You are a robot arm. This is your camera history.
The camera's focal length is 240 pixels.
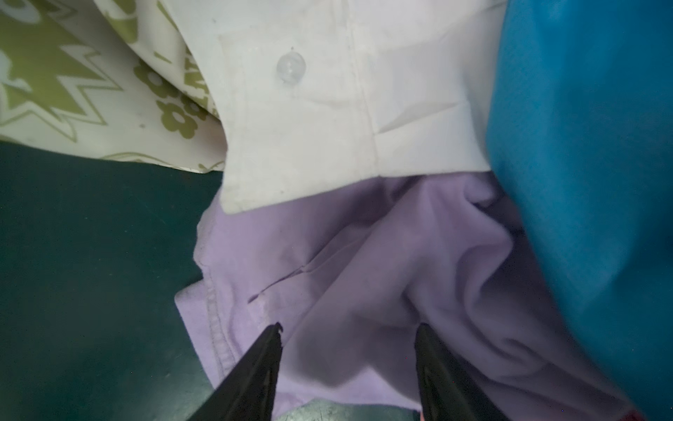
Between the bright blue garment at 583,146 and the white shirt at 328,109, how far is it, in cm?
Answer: Around 8.6 cm.
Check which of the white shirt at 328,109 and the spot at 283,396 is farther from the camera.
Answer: The spot at 283,396.
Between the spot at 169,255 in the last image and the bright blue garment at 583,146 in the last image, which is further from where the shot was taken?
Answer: The spot at 169,255 in the last image.
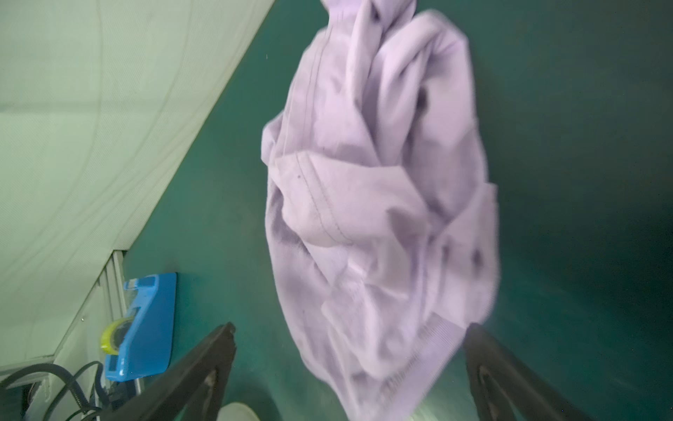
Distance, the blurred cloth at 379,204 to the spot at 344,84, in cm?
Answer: Around 10.0 cm.
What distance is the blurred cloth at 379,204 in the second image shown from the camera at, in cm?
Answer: Around 13.9 cm.
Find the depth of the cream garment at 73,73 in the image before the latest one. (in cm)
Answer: Around 7.5 cm.
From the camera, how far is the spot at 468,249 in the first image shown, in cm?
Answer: Around 8.9 cm.
